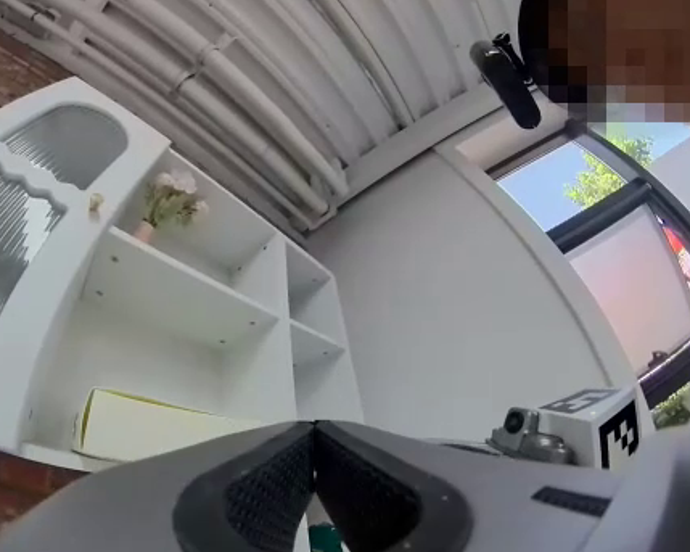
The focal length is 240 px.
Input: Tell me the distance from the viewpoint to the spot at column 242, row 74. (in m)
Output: 0.84
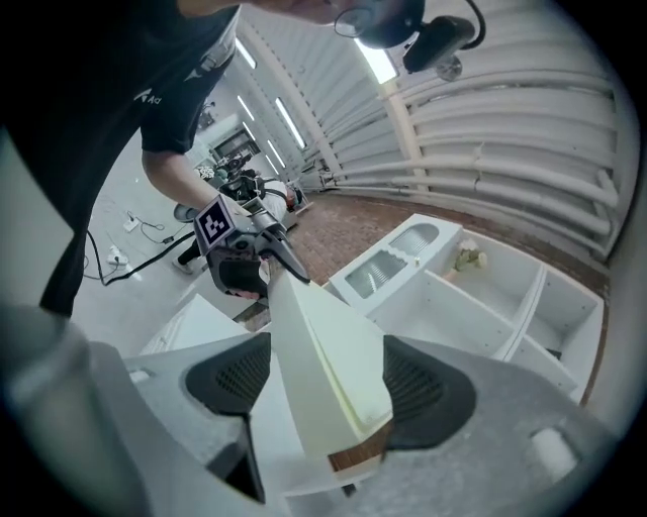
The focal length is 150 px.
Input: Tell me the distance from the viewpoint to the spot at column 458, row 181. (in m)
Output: 0.91
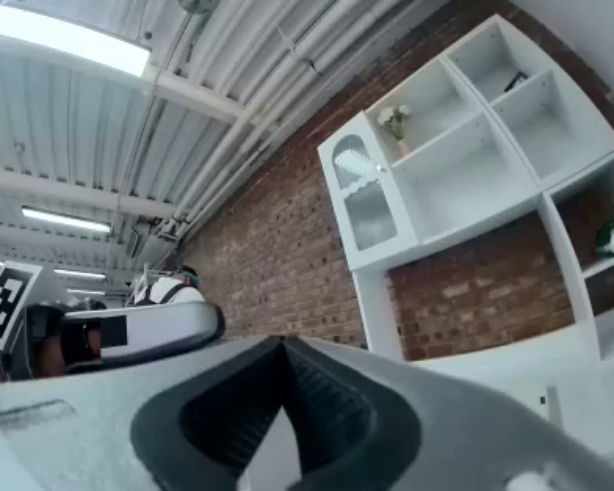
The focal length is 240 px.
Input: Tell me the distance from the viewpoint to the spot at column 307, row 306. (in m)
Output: 1.58
